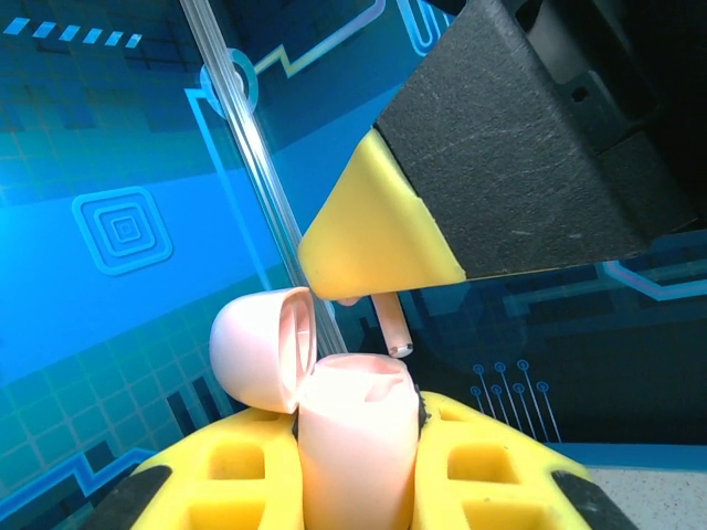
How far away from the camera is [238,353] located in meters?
0.070

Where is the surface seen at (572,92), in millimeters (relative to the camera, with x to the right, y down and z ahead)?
(43, -34, 83)

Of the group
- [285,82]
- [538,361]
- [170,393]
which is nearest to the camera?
[170,393]

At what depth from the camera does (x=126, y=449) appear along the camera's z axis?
53.7cm

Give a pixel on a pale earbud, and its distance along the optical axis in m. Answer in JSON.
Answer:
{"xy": [391, 327], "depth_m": 0.102}

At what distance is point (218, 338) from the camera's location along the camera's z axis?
0.073m

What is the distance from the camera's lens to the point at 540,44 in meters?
0.089

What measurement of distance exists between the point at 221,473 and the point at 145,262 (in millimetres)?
612

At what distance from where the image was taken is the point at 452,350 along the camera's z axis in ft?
2.370

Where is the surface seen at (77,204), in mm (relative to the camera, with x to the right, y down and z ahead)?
(-362, -78, 560)

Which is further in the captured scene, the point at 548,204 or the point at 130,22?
the point at 130,22

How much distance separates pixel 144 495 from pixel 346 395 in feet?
0.103

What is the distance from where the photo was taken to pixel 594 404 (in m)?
0.622

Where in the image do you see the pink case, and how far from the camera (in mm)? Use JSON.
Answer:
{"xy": [356, 425], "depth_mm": 62}

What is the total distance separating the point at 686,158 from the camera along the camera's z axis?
0.081 metres

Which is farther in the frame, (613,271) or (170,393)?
(170,393)

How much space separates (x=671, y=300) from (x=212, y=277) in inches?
25.41

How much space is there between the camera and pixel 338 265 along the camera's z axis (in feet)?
0.317

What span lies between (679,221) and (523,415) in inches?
27.21
